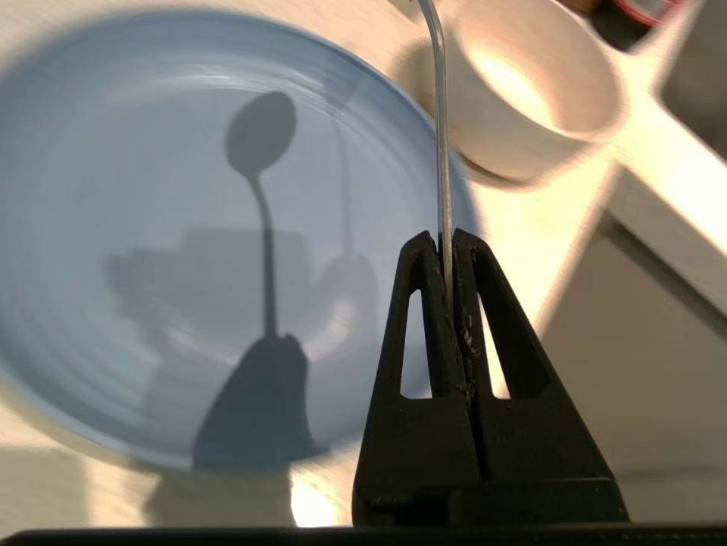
Question: Work out how much farther the spot at 516,152 lies from the camera than the spot at 50,131 does. Use cm. No need to be exact.
Answer: Around 5 cm, I think.

Question: Work out how much farther the spot at 356,365 lies from the camera than the spot at 205,513 does. Use cm. No need to be exact.
Answer: Around 3 cm, I think.

Question: From the spot at 357,274, how far is the spot at 356,365 (cm)? No need to be exact.
Answer: ~4 cm

Question: Work out how far the spot at 303,85 is from the camera's viewpoint. Use cm. No need to be exact.
Answer: Maybe 25 cm.

